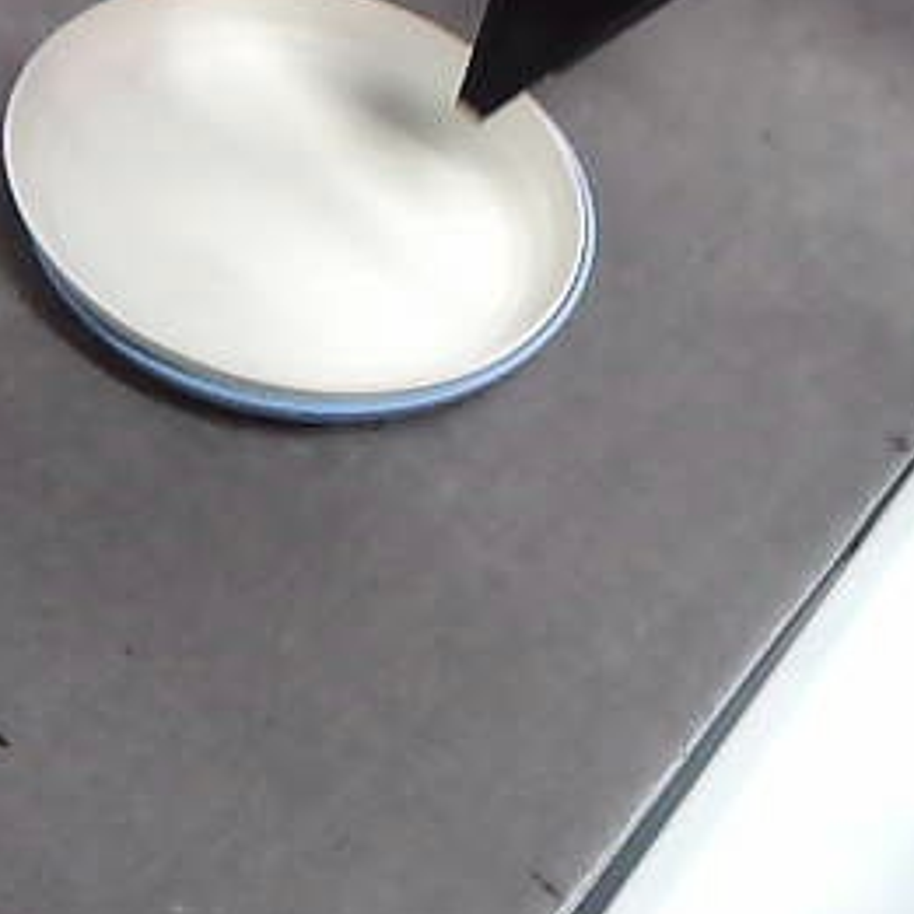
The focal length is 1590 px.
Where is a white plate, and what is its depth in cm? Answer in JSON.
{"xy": [285, 183], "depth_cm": 59.0}
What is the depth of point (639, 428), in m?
0.564
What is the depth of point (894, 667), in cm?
52.2
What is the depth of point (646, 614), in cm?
51.5
